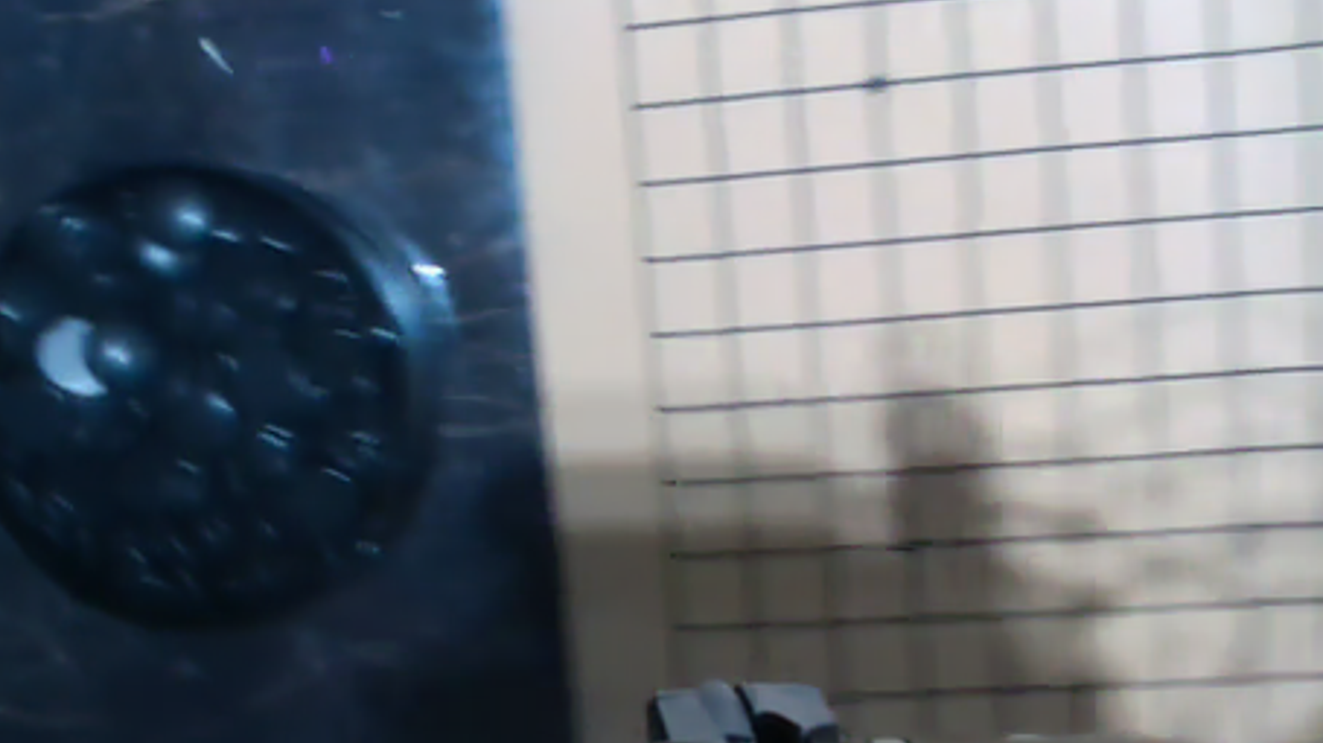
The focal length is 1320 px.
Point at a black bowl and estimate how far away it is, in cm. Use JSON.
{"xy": [202, 394], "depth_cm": 37.1}
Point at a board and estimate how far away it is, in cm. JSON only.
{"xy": [957, 333], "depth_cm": 39.0}
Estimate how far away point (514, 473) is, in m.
0.407
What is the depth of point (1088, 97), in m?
0.379
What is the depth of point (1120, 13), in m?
0.376
